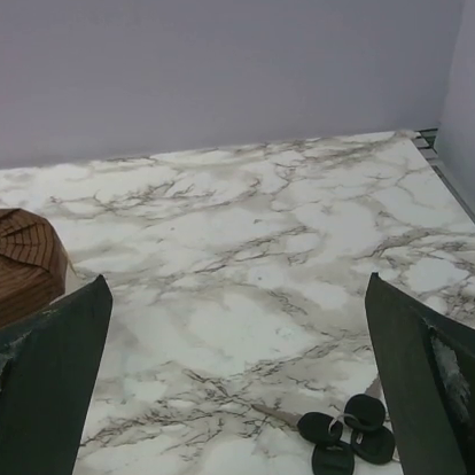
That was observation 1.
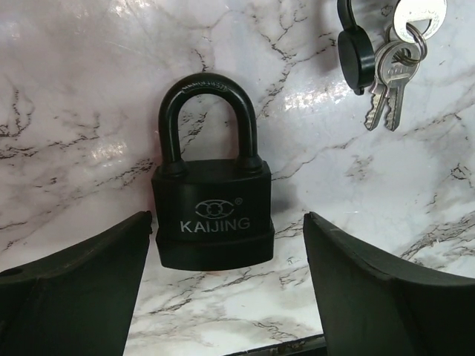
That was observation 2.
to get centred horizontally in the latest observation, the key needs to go left.
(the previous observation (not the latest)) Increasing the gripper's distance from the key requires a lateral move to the left.
